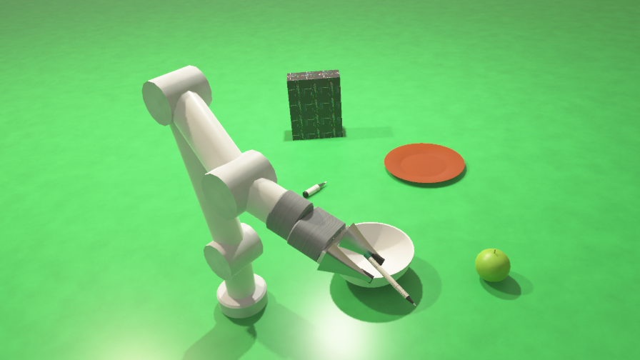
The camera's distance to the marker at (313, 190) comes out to 134 centimeters.
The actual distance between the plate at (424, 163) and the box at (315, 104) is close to 39 centimeters.
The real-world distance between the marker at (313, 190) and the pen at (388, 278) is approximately 67 centimeters.
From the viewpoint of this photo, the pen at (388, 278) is 70 centimeters away.
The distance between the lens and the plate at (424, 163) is 145 centimeters.
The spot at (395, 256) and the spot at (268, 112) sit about 92 centimeters from each other.
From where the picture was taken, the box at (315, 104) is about 156 centimeters away.
